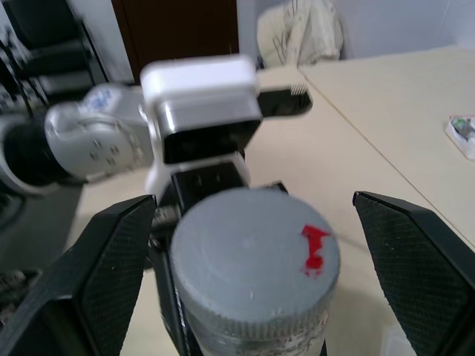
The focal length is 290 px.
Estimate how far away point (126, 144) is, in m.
0.208
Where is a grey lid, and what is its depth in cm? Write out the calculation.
Location: (245, 279)
Edge pixels: (172, 263), (338, 263)
Size in pixels = 338 - 172 = 166 px
Physical size ≈ 4.4 cm
Distance from the camera = focal length × physical size / size in pixels = 290 × 4.4 / 166 = 7.7 cm
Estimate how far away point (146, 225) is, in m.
0.087
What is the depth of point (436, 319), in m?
0.063
